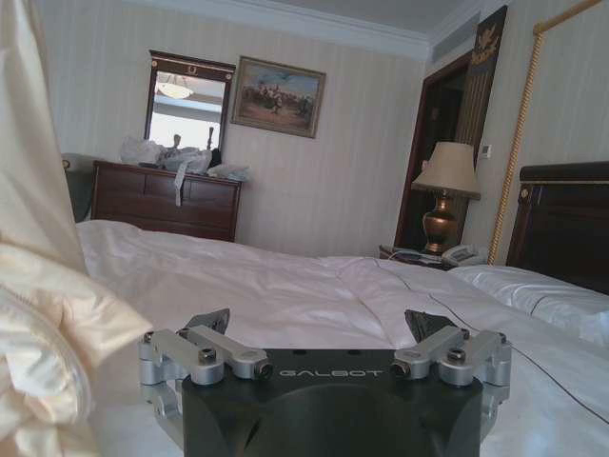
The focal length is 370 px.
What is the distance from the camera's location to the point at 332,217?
3704 millimetres

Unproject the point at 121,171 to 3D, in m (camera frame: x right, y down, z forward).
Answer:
(-1.428, -0.474, 2.959)

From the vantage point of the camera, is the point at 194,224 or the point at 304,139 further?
the point at 304,139

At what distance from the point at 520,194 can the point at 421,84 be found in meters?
2.094

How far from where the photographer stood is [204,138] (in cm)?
342.8

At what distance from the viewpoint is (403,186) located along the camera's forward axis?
146.53 inches

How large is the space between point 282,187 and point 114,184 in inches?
57.56

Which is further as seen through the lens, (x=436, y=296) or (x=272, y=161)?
(x=272, y=161)

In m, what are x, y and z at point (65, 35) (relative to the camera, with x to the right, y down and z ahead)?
(-2.057, -1.713, 3.227)

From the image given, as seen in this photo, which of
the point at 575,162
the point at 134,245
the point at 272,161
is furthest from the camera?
the point at 272,161

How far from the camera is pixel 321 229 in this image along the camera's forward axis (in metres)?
3.708

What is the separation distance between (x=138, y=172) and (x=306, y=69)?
1795mm

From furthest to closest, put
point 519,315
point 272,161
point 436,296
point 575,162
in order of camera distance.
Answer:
point 272,161 > point 575,162 > point 436,296 > point 519,315

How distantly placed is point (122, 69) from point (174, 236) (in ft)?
8.242

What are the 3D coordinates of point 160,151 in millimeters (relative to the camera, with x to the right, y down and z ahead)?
(-1203, -683, 3194)

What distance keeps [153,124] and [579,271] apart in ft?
10.778

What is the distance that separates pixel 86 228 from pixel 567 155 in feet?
7.080

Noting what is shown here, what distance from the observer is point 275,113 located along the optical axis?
11.476ft

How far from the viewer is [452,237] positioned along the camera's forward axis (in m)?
2.499

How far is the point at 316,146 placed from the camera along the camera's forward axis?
359.5cm

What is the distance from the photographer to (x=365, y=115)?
3.606m

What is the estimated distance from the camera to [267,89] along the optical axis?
11.341 feet

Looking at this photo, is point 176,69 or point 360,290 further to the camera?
point 176,69
